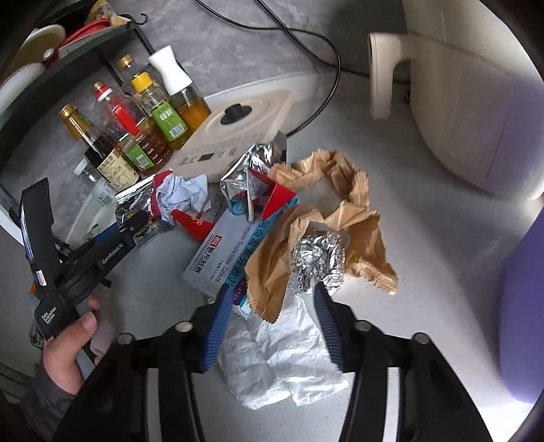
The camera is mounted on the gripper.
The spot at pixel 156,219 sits twenty-three centimetres from the camera.
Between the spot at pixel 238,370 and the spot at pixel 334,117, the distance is thirty-two centimetres.
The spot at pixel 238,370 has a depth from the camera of thirteen centimetres.
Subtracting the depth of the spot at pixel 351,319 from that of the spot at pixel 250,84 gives twenty-five centimetres.
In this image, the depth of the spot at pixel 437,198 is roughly fifteen centimetres.
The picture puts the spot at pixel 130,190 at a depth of twenty-three centimetres.
